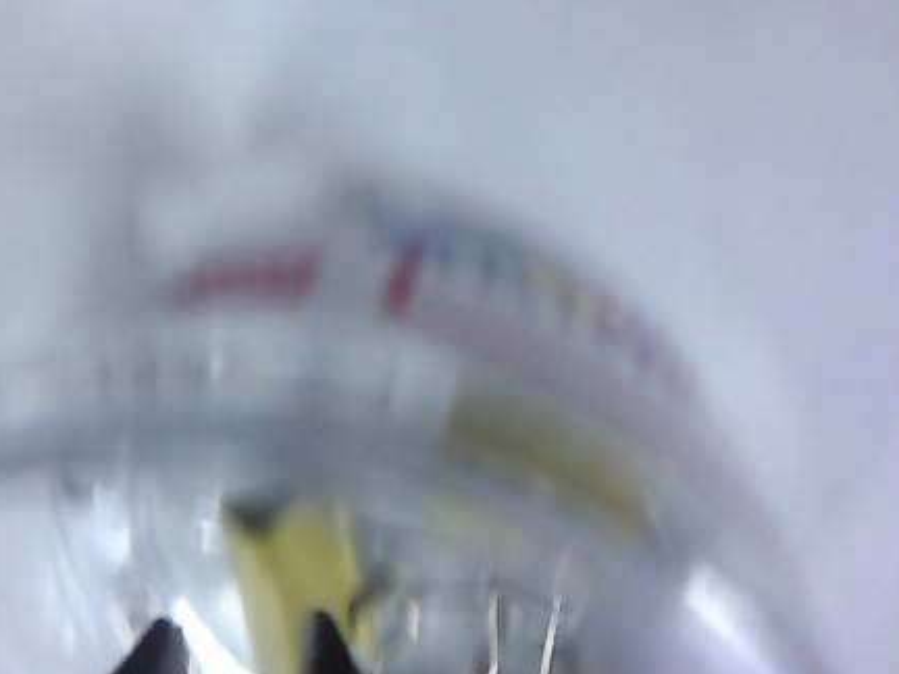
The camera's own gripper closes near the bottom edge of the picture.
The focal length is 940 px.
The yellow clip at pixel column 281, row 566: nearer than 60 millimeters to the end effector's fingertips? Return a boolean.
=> True
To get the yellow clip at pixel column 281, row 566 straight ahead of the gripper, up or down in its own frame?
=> Down
